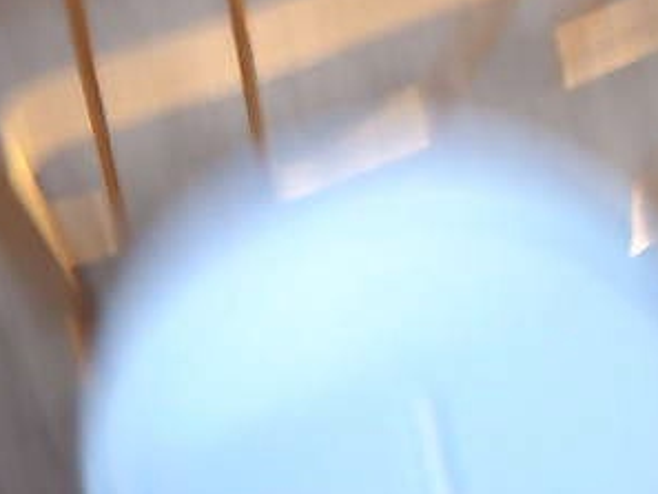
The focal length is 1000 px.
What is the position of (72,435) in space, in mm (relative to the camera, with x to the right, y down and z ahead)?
(-59, 43, 232)

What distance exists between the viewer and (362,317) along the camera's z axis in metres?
0.08

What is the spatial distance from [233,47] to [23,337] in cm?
9.0

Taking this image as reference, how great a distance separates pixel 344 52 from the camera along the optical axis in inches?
10.53

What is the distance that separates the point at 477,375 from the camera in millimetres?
84

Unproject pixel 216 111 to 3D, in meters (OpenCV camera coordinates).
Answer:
(-0.028, -0.034, 0.259)

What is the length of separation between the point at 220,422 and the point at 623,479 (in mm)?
37

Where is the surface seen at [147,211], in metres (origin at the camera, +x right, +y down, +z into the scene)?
(-0.044, -0.008, 0.249)

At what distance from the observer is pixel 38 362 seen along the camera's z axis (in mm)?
237

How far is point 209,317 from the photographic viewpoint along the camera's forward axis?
0.273ft

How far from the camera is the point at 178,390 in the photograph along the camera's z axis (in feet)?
0.28

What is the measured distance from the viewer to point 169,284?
88 mm

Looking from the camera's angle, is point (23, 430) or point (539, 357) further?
point (23, 430)

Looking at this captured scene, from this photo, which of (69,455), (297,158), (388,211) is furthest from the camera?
(297,158)

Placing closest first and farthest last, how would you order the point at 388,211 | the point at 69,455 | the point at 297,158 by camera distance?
the point at 388,211
the point at 69,455
the point at 297,158

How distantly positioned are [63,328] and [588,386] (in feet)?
0.58

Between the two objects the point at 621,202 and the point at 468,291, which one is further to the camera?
the point at 621,202

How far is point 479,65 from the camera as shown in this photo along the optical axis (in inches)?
10.60

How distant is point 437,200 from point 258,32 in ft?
0.64

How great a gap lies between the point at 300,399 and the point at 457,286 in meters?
0.02

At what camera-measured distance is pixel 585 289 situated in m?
0.08

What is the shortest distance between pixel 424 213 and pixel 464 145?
182mm

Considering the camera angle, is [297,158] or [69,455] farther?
[297,158]
